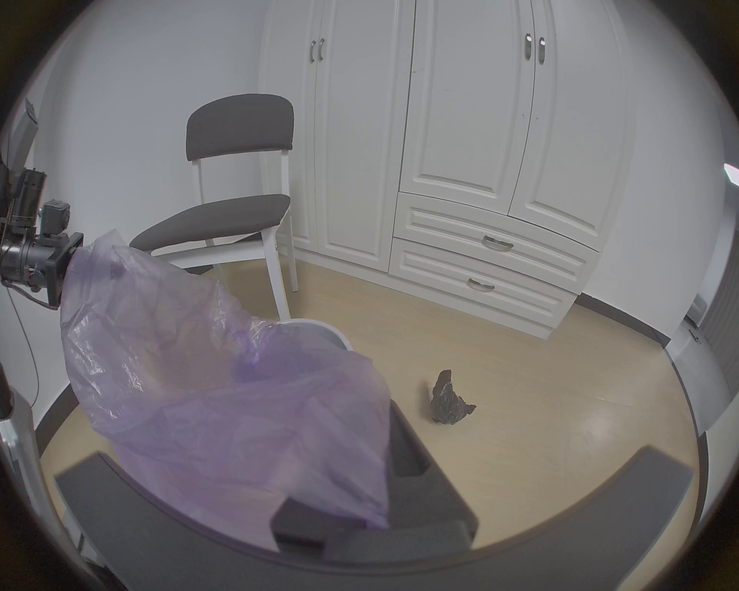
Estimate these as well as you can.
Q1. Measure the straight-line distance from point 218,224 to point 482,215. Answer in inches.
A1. 29.7

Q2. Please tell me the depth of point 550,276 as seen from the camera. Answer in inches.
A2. 22.7

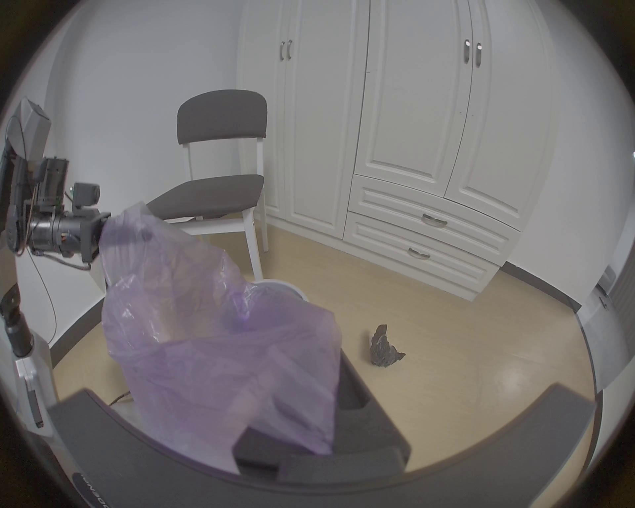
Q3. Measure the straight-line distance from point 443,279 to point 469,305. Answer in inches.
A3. 8.7

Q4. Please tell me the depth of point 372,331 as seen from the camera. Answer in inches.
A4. 23.5

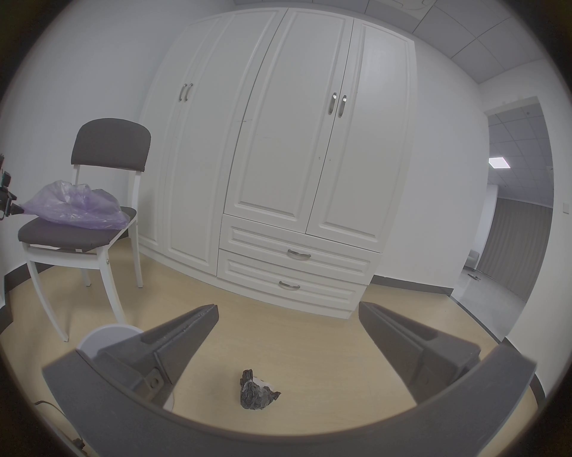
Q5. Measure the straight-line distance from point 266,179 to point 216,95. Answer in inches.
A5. 20.3

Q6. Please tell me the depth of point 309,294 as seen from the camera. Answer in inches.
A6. 30.0

